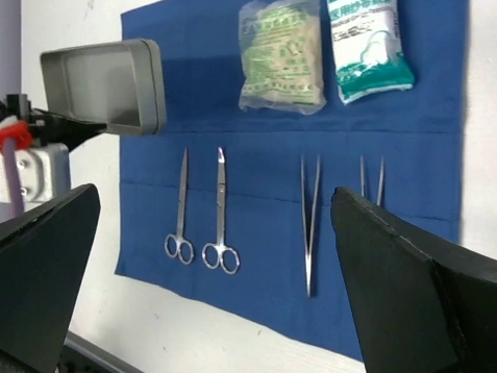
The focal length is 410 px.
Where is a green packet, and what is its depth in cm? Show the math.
Position in the image: (370, 64)
Opposite edges: (331, 37), (398, 25)
Span in pixels = sqrt((398 - 331)^2 + (37 - 25)^2) = 68 px
Actual span: about 5.2 cm
Depth = focal length * actual span / span in pixels = 410 * 5.2 / 68 = 31.4 cm
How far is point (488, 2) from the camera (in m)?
0.286
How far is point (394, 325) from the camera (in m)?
0.092
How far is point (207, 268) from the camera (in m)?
0.464
